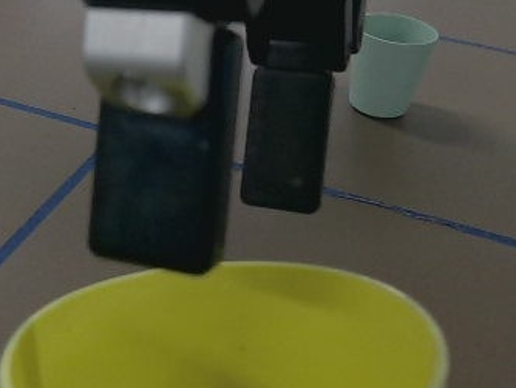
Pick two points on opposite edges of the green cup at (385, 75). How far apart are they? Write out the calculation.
Physical size ≈ 10.5 cm
Edges: (372, 116), (405, 16)
Size in the image = sqrt((405 - 372)^2 + (116 - 16)^2) = 105 px
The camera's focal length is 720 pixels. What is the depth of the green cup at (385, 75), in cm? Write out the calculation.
Depth = focal length * physical size / size in the image = 720 * 10.5 / 105 = 72.0 cm
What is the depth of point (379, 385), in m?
0.141
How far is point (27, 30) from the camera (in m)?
0.816
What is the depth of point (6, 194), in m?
0.553
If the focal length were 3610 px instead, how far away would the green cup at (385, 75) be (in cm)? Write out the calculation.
Depth = focal length * physical size / size in the image = 3610 * 10.5 / 105 = 361.0 cm
